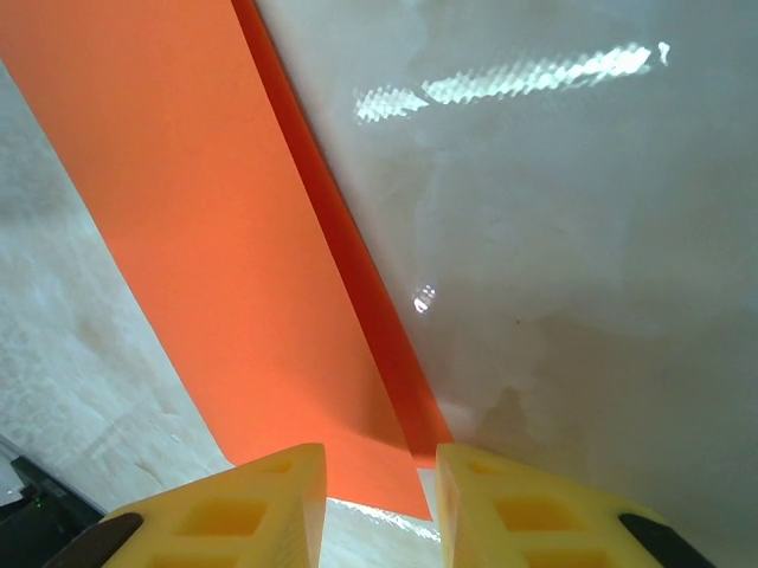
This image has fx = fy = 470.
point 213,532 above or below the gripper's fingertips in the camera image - Below.
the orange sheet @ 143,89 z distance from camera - 102 millimetres.
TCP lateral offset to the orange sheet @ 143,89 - 53 millimetres to the left.
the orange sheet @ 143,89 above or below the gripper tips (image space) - Above.
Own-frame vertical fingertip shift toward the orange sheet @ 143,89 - Up.
